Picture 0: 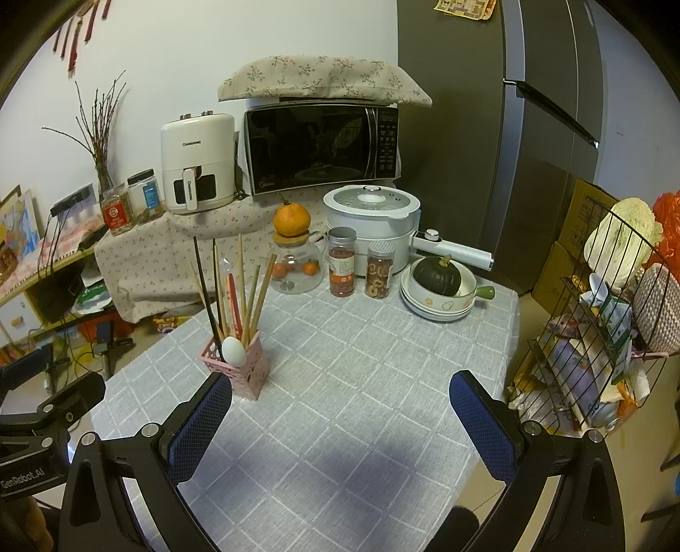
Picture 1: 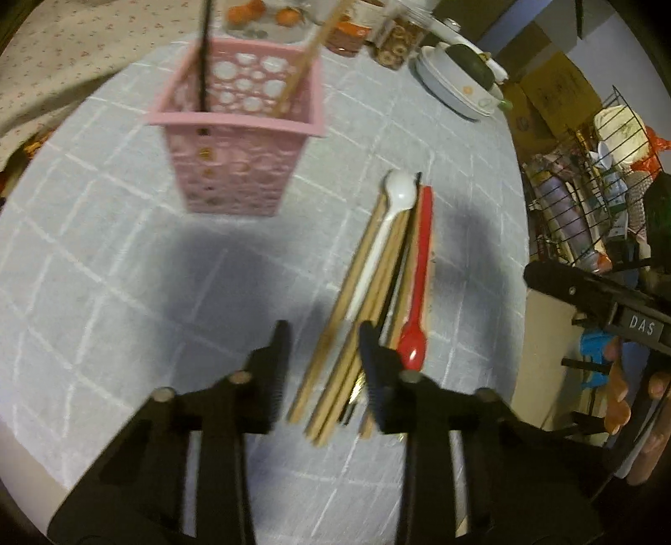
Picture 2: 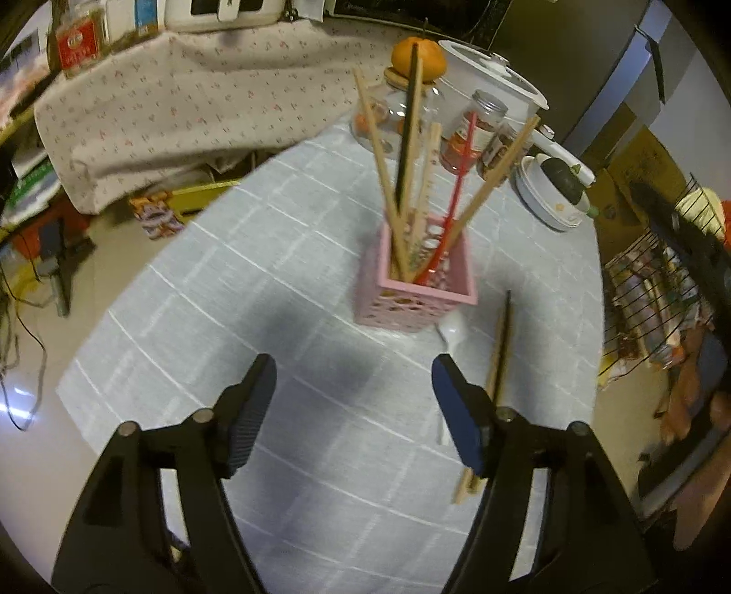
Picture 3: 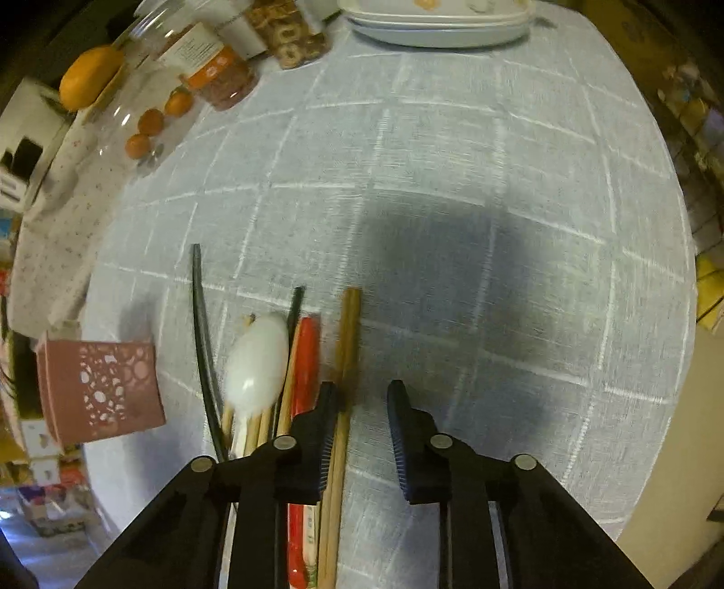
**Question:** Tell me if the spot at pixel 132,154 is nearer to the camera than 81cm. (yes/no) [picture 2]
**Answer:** Yes.

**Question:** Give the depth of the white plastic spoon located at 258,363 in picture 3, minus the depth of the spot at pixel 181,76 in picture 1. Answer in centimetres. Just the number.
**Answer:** 5.1

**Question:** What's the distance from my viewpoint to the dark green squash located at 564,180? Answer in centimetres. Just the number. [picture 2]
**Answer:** 36.1

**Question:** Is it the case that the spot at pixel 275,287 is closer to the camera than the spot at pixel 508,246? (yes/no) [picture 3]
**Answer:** No.

